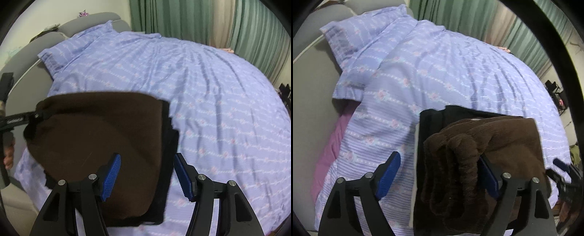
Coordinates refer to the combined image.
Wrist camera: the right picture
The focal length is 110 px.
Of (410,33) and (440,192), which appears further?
(410,33)

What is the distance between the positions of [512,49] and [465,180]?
247.1 centimetres

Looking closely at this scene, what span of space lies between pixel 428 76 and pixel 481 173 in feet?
0.87

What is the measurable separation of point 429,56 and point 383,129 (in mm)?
250

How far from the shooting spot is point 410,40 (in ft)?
0.93

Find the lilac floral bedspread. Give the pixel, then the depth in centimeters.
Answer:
(438, 72), 30.1 centimeters

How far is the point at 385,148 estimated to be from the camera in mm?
220

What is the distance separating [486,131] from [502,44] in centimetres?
231.0

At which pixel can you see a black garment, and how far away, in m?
(433,126), 0.199 m

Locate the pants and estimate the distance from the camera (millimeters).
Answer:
[474,156], 84 millimeters

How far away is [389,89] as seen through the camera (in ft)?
0.73

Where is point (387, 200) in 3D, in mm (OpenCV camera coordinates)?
(-108, 169, 181)

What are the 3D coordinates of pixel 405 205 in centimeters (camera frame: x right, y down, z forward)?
(-6.9, 18.1, 18.9)

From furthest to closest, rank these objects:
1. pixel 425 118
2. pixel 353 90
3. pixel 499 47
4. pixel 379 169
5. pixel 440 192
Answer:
pixel 499 47
pixel 353 90
pixel 425 118
pixel 440 192
pixel 379 169

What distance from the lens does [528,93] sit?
1.749 ft

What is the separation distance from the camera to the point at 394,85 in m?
0.23

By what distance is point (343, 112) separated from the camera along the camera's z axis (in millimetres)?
285

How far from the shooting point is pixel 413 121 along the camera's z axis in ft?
0.84

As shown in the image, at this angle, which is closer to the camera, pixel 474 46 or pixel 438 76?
pixel 438 76

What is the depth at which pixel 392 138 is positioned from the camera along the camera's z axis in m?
0.23
